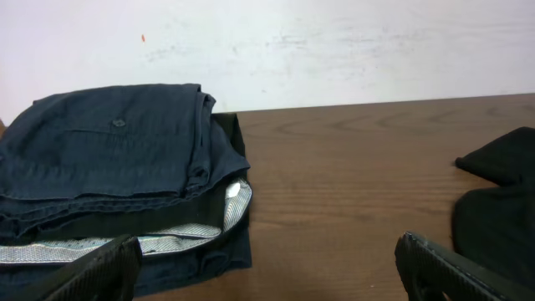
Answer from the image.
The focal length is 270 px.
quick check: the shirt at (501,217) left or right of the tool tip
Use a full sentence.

To bring the tool in line with the shirt at (501,217), nudge it right.

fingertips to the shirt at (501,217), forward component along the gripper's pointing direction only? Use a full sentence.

Along the tool axis, the shirt at (501,217) sits beyond the tool tip by 173 mm.

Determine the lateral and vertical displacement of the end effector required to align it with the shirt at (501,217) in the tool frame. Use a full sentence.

The in-plane displacement from the gripper axis to the shirt at (501,217) amounts to 266 mm right and 132 mm down.

